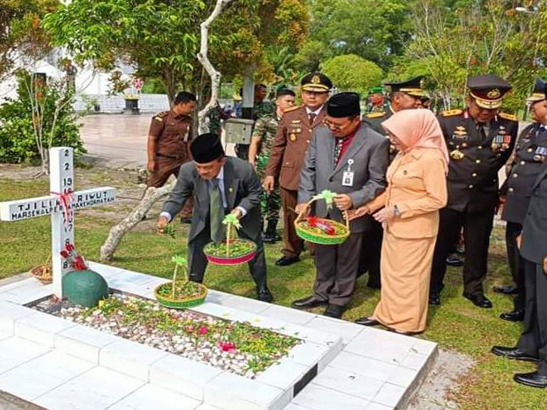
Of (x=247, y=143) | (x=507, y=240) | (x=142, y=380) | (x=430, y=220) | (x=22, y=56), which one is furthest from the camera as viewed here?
(x=22, y=56)

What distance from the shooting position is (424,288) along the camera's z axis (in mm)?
4344

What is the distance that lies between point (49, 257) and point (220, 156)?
2000mm

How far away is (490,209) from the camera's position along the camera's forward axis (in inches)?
197

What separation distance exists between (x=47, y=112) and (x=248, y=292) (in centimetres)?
860

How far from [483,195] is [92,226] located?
4751mm

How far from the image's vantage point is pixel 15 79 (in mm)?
12869

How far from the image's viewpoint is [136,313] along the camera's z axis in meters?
4.14

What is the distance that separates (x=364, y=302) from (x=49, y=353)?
2623 mm

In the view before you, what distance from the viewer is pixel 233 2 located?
8728 mm

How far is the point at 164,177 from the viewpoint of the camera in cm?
738

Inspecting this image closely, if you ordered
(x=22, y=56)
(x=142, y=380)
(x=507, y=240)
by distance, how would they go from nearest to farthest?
(x=142, y=380) → (x=507, y=240) → (x=22, y=56)

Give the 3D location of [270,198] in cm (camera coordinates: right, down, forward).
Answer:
(-4, -8, 700)

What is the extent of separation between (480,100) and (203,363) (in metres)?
2.91

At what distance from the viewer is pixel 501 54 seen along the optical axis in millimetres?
12564

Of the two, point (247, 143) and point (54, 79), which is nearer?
point (247, 143)

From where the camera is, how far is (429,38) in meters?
16.2

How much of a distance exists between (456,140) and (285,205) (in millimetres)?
1949

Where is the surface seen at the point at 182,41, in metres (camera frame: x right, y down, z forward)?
(-1.24, -2.23, 8.14)

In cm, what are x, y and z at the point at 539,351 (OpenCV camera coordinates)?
(174, 96, 390)

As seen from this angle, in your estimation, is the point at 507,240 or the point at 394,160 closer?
the point at 394,160

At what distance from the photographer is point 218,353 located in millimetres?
3626

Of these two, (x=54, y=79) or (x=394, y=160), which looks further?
(x=54, y=79)
